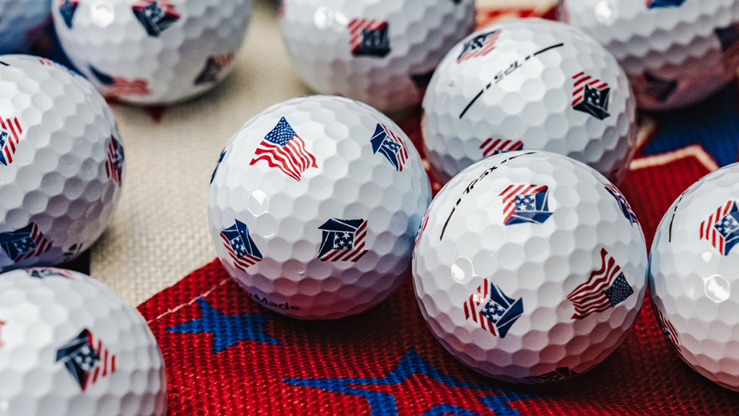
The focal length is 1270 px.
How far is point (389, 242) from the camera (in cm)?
24.9
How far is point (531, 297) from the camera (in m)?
0.229
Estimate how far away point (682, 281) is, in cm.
23.5
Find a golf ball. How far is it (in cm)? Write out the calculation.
Location: (529, 267)
Opposite edges: (423, 223), (638, 310)
Apparent span = √((638 − 423)² + (310 − 223)²) = 232 px
Real span ≈ 4.3 cm
Distance = focal length × real span ÷ apparent span = 1270 × 4.3 ÷ 232 = 23.5 cm
